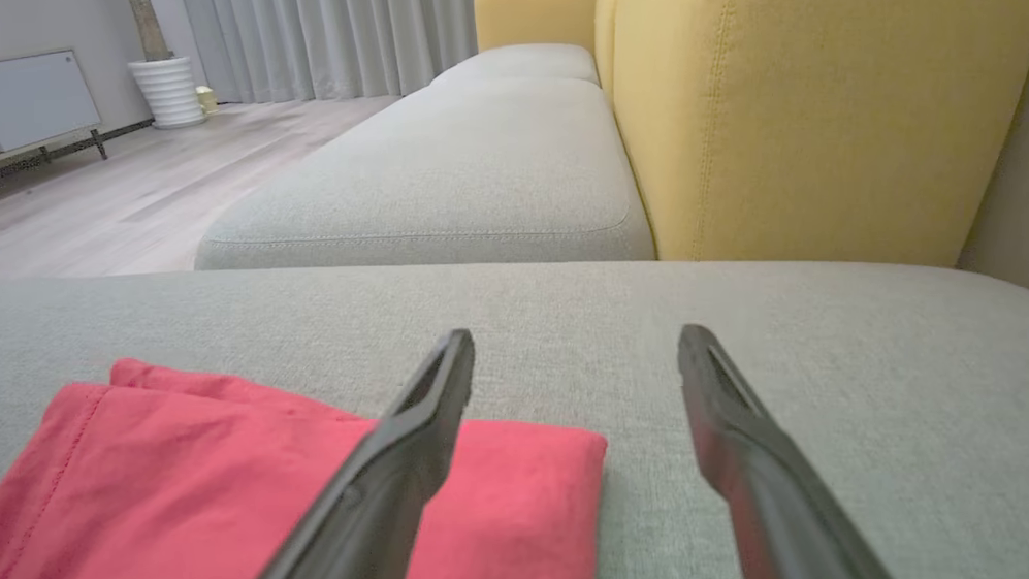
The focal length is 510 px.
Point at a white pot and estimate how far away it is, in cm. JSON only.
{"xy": [170, 91], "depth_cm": 285.7}
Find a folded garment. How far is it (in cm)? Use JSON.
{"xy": [216, 478], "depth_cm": 17.1}
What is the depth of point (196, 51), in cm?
342.0
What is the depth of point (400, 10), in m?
3.305
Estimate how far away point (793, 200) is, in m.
0.488
